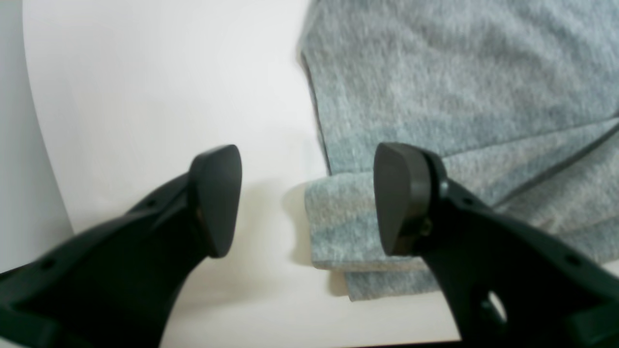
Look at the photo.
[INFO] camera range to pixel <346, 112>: 0.19 meters
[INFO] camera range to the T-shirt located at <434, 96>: 0.17 meters
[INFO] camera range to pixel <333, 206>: 0.19 meters
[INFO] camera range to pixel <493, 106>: 0.17 meters
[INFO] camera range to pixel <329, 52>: 0.18 meters
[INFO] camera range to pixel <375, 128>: 0.18 meters
